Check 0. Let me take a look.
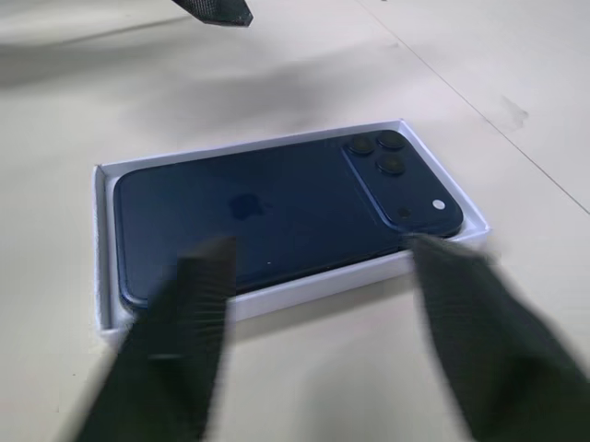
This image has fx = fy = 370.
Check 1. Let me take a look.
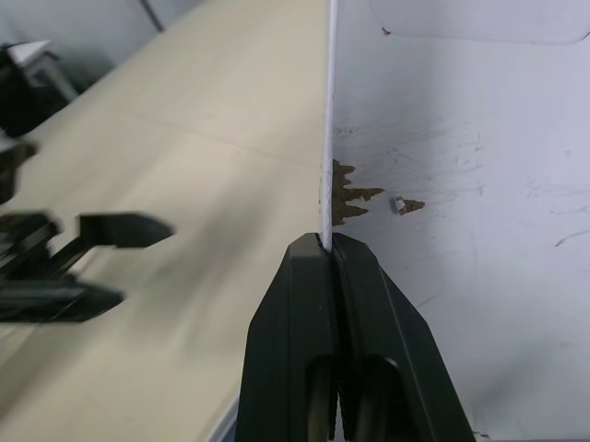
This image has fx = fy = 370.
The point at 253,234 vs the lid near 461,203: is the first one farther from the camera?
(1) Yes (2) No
(1)
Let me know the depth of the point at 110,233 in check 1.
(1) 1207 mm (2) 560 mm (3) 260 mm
(3)
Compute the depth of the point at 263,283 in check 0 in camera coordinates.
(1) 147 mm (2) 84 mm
(1)
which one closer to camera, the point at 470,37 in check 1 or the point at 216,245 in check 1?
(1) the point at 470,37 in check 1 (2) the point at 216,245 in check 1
(1)
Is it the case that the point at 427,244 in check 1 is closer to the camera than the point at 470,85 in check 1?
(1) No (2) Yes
(2)
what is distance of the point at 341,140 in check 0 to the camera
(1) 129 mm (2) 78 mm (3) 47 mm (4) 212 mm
(4)
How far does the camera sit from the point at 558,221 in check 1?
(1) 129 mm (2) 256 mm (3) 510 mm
(1)
